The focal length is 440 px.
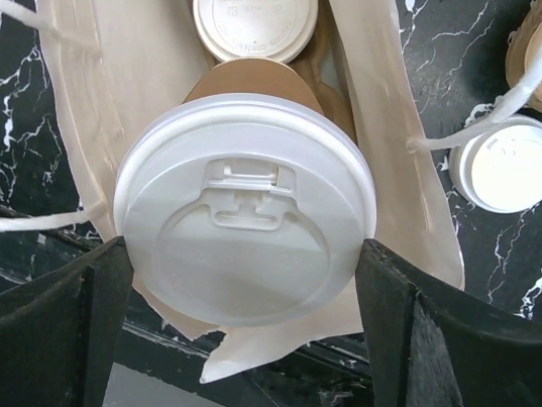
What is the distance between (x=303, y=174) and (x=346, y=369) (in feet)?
1.380

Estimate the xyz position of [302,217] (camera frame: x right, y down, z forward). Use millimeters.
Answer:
(9, 4, 133)

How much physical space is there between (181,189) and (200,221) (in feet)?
0.045

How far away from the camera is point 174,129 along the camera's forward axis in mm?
125

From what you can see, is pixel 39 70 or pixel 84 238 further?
pixel 84 238

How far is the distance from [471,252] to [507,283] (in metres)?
0.050

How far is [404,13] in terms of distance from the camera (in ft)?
1.295

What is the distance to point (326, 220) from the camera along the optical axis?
0.434 ft

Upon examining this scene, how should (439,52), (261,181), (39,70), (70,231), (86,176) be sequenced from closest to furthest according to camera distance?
(261,181)
(86,176)
(439,52)
(39,70)
(70,231)

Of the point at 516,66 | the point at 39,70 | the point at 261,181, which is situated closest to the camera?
the point at 261,181

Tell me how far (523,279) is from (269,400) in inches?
12.06

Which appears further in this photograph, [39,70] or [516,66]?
[39,70]

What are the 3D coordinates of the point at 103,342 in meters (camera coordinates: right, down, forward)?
(-0.045, 0.038, 0.118)

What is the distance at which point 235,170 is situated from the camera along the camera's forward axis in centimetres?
12.5

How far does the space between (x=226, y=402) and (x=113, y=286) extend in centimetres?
44.5

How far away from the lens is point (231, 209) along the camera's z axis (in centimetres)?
13.2

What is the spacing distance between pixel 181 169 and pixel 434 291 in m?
0.072

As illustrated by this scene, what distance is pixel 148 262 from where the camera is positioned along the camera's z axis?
0.467ft

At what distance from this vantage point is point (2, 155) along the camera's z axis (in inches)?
18.24

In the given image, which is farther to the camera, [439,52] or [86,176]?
[439,52]

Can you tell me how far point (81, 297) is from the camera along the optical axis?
4.04 inches

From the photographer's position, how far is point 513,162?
15.05 inches

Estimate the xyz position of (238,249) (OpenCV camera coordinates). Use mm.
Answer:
(-10, 15, 141)
